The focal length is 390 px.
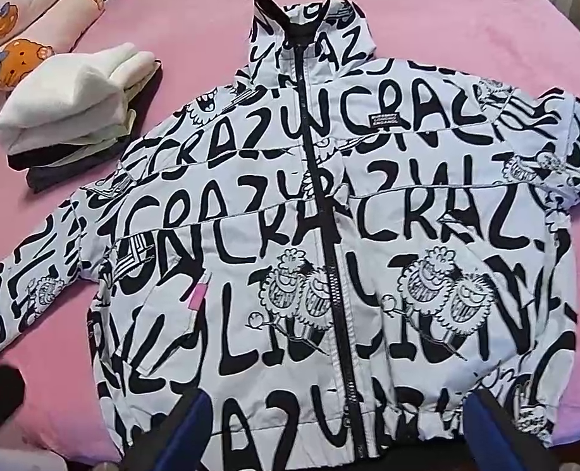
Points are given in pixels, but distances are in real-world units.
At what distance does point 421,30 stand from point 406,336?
0.600 m

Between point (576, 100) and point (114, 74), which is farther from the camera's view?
point (114, 74)

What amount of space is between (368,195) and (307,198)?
74mm

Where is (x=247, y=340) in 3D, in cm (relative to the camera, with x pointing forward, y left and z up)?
(39.5, 4.5, -10.8)

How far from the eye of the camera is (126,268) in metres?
0.473

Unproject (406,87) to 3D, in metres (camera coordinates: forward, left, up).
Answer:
(0.543, -0.167, 0.228)

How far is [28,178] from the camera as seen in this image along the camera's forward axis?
667mm

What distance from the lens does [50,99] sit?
1.788ft

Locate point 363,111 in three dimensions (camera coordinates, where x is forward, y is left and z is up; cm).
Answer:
(55.6, -10.4, 18.6)

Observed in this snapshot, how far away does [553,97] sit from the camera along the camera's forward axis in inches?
17.81

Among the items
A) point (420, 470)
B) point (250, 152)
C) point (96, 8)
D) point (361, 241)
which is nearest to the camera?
point (420, 470)

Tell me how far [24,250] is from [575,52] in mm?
1086

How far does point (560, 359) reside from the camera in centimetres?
29.8

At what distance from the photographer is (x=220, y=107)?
61.6cm

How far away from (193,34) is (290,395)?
88.5 cm

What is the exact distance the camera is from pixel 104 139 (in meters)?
0.619

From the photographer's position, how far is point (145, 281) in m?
0.471

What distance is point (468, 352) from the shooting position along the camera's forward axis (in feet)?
1.078

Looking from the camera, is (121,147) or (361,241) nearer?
(361,241)

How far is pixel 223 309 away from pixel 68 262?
0.260 meters

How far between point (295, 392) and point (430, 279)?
0.176 m

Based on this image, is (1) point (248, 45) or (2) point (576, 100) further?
(1) point (248, 45)

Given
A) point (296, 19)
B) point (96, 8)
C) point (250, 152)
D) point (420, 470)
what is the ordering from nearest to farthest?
point (420, 470) < point (250, 152) < point (296, 19) < point (96, 8)
